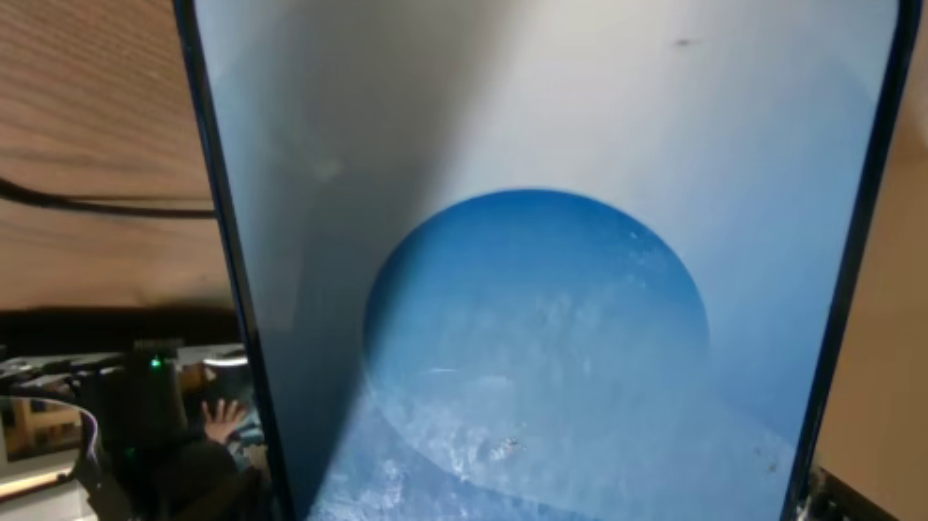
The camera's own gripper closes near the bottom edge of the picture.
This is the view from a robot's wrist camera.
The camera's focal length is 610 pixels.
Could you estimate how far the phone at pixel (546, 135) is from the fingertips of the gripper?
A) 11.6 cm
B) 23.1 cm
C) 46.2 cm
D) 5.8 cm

D) 5.8 cm

